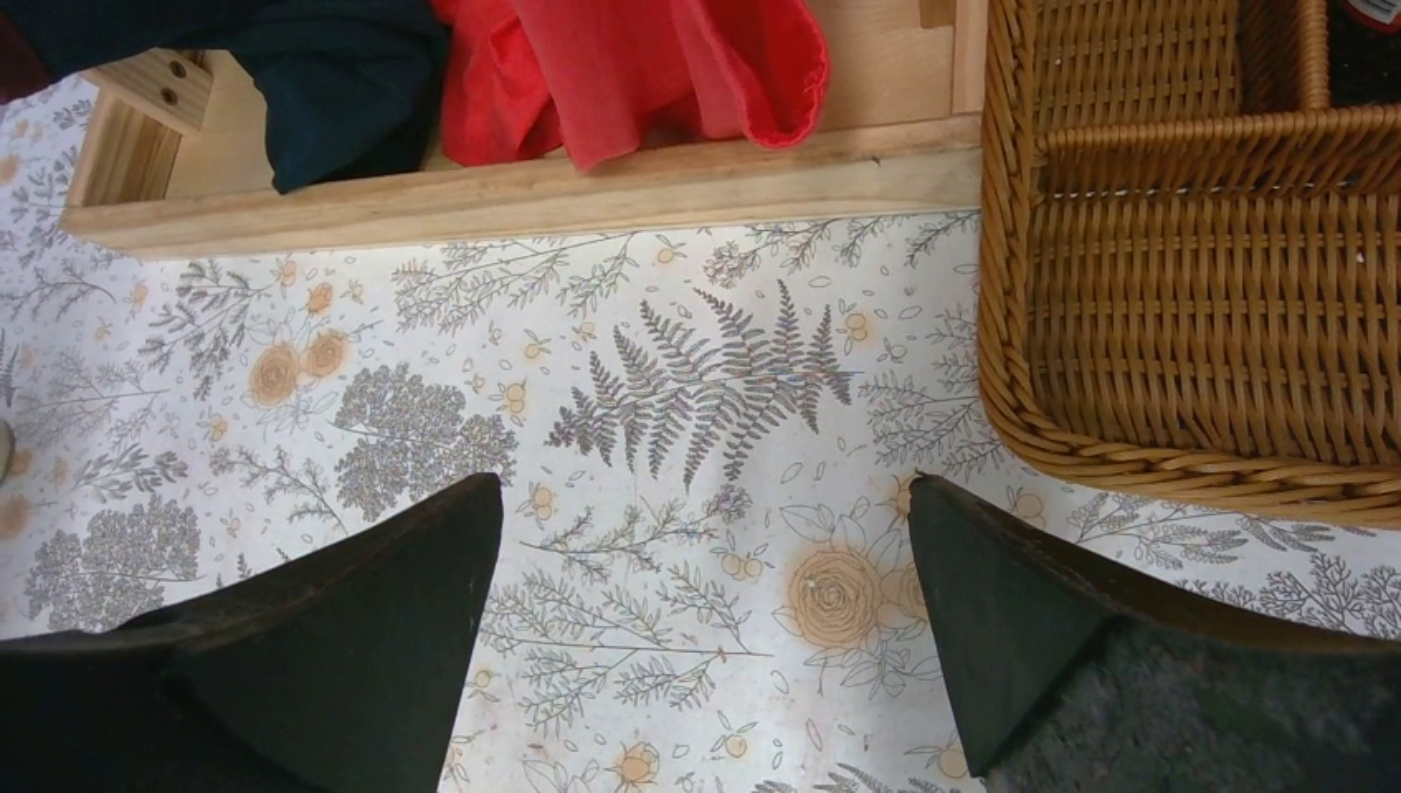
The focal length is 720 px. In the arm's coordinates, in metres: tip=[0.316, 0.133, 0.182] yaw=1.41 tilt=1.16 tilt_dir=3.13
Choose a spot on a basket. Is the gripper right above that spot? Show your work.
Basket: at (1188, 313)
Going straight down, the gripper lands at: (839, 542)
Offset right in the picture ≈ 0.143 m
Offset up in the picture ≈ 0.085 m
Picture right, in the arm's axes = (cos(yaw), sin(yaw)) = (cos(1.41), sin(1.41)) = (0.160, 0.987)
Picture up, in the arm's axes = (-sin(yaw), cos(yaw)) = (-0.987, 0.160)
Move = offset right × picture right + offset up × picture up = 0.143 × (0.160, 0.987) + 0.085 × (-0.987, 0.160) = (-0.061, 0.155) m
Goal = tip + move = (0.316, 0.133) + (-0.061, 0.155) = (0.255, 0.288) m
Length of the move = √((-0.061)² + 0.155²) = 0.167 m
Lined up (within 0.02 m)? 0.167 ≥ 0.02, so no
